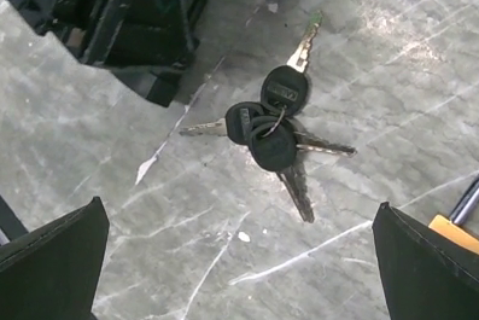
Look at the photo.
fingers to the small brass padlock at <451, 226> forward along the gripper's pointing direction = 0.044 metres
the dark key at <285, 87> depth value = 0.280 metres
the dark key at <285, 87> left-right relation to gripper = right
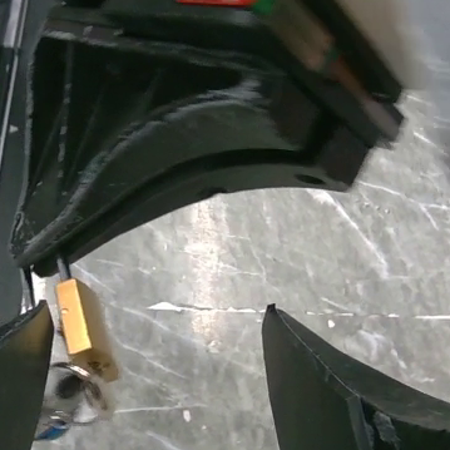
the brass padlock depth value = 0.145 metres
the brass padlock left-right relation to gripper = left
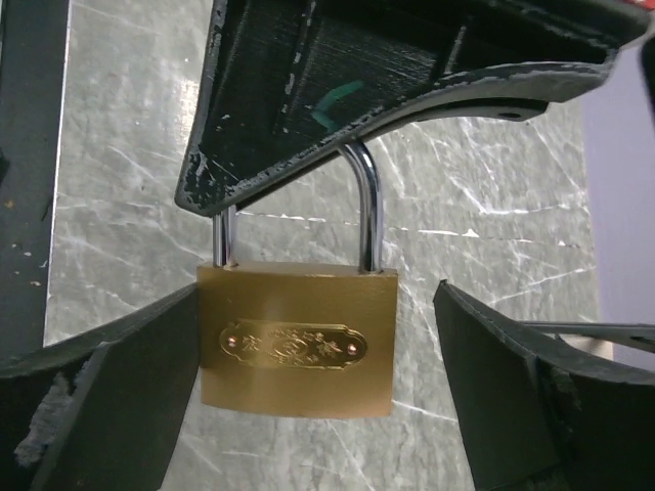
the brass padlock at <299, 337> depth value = 0.128 metres
